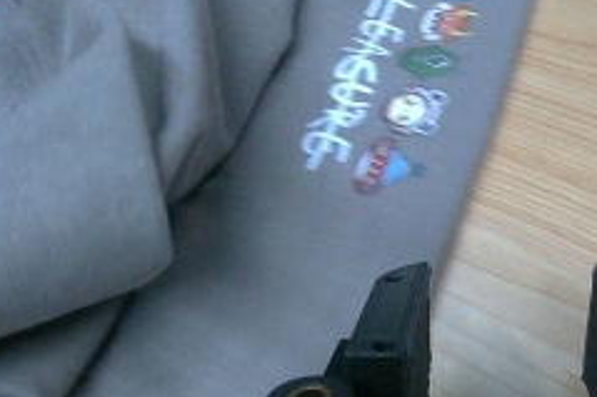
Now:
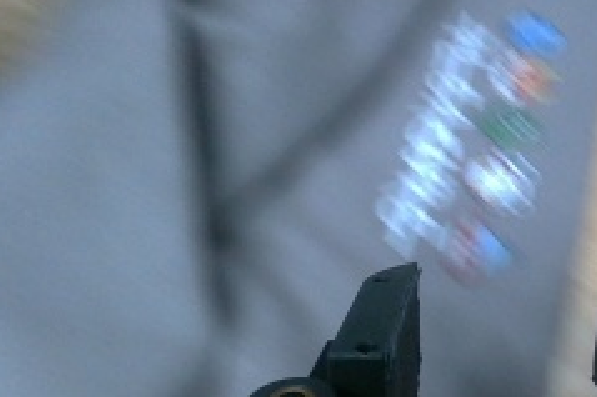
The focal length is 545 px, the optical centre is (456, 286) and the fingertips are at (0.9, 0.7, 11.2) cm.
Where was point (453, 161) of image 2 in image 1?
[374, 91]
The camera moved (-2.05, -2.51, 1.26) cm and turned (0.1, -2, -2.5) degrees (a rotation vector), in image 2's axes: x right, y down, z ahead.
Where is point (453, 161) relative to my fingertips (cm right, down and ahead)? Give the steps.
Same point in image 1: (374, 91)
Lens distortion: small
Corrected for the turn = (374, 91) rotated by (-0.1, 2, 2.5) degrees = (402, 90)
Disparity in y = 90 - 161 = -71 px
Pixels from centre = 90 - 286 = -196 px
Depth = (focal length × move down - pixels from centre × move ahead) / disparity = (545 × (-2.51) - (-196) × 1.26) / (-71) = (-1367.95 - (-246.96)) / (-71) = -1120.99 / (-71) = 15.8 cm
Right of the camera = (x - centre x) × depth / focal length = (453 - 456) × 15.8 / 545 = -0.1 cm
Down from the camera = (y - centre y) × depth / focal length = (161 - 286) × 15.8 / 545 = -3.6 cm
From the fingertips = (right, down, depth) - fingertips = (-0.1, -3.6, 15.8) - (0.9, 0.7, 11.2) = (-1.0, -4.3, 4.6) cm
If I closed now, would that point be between the fingertips? no
